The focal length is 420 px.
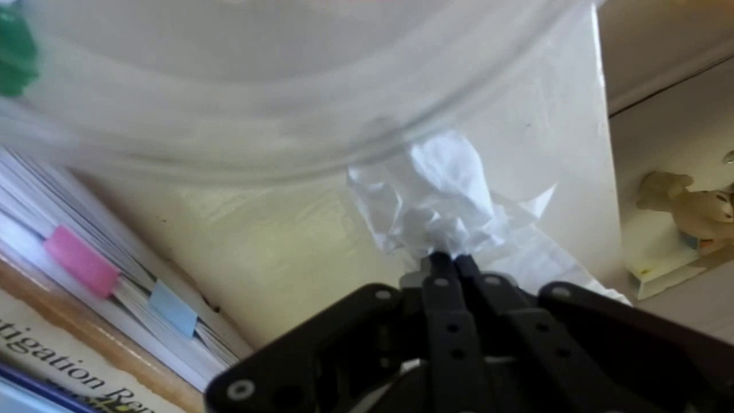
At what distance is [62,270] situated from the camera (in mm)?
132

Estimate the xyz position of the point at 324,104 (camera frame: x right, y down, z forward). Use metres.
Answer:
(-0.017, -0.040, 0.160)

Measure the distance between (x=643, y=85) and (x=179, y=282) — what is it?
1.580 ft

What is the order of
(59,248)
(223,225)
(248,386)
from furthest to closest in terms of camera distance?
(223,225)
(59,248)
(248,386)

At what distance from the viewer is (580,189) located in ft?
0.701

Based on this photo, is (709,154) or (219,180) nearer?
(219,180)

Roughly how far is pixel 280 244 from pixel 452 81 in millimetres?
105

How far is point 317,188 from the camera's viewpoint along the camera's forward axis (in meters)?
0.182

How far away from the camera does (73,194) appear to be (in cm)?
14.9

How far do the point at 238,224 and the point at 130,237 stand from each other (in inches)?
1.64

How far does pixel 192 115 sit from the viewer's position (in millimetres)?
153

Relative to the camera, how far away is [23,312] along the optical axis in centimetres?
12.7

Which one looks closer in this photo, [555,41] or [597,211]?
[555,41]

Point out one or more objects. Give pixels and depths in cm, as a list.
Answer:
- crumpled white tissue [439, 198]: 14.8 cm

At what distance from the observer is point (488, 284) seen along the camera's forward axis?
127mm

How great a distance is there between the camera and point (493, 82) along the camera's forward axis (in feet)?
0.556

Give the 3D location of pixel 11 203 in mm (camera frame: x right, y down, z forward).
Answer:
(-105, -2, 124)

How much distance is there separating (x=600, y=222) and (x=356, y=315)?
0.179 meters
